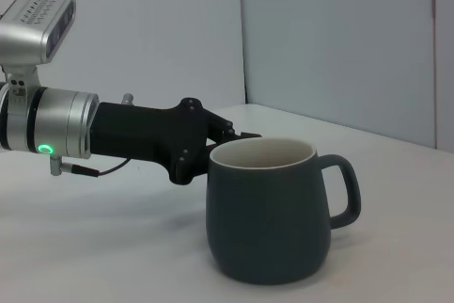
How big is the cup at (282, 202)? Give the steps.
Real span ≈ 11.2 cm
Endpoints: (279, 284), (286, 139)
Span in pixels = √((286 − 279)² + (284 − 139)²) = 145 px
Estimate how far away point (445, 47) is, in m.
0.63
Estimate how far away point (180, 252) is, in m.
0.47
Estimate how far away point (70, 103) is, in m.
0.48
